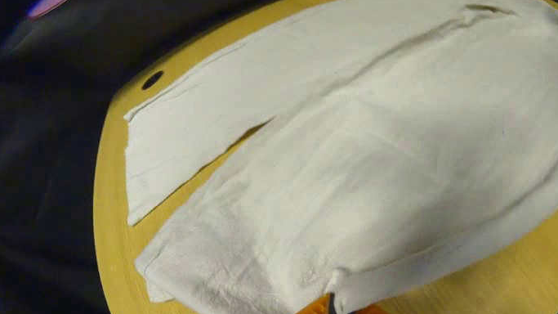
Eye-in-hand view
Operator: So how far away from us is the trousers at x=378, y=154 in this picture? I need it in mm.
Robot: 167
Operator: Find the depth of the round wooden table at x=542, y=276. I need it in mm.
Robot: 81
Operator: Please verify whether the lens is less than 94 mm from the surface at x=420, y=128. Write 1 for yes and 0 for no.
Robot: 0
